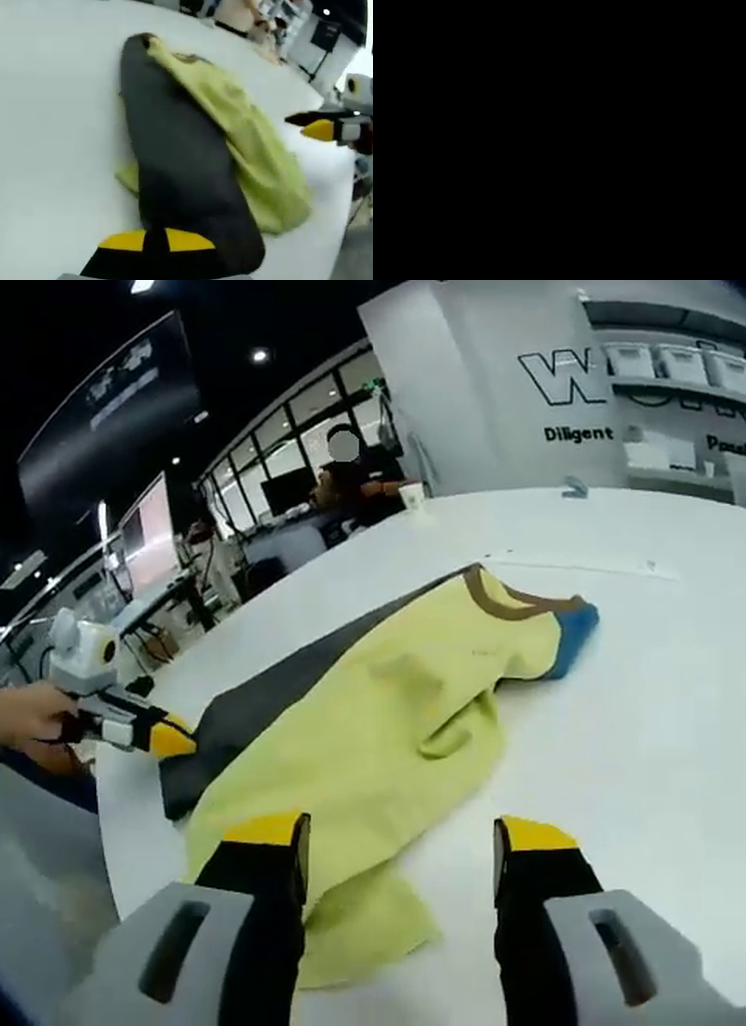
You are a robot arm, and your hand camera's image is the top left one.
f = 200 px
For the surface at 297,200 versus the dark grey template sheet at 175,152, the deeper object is the surface at 297,200.
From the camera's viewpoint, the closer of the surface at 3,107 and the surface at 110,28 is the surface at 3,107.
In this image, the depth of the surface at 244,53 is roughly 821 mm.
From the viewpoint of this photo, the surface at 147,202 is 128 mm away.
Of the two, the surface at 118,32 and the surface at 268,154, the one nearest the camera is the surface at 268,154.
